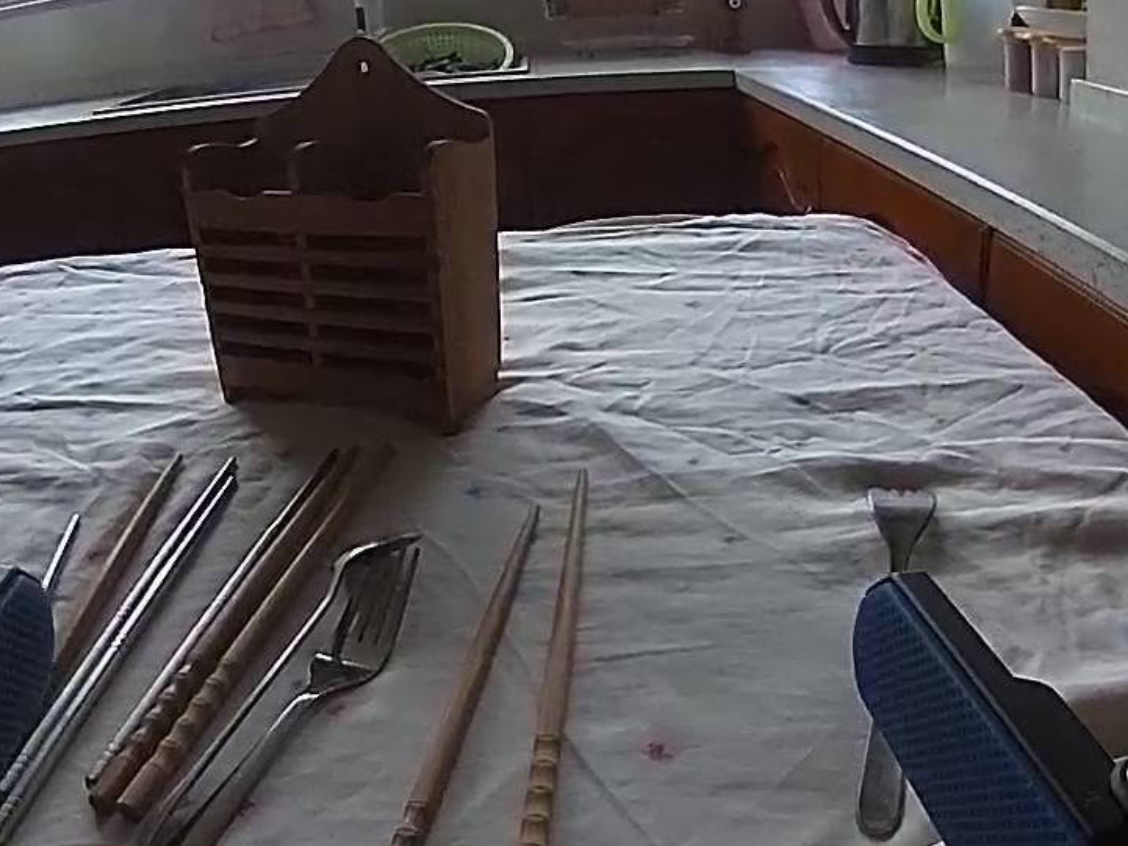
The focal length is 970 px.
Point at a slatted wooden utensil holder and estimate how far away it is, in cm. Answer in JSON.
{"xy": [354, 266], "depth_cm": 45.5}
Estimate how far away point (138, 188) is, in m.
1.662
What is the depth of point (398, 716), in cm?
27.0
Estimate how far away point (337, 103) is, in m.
0.504
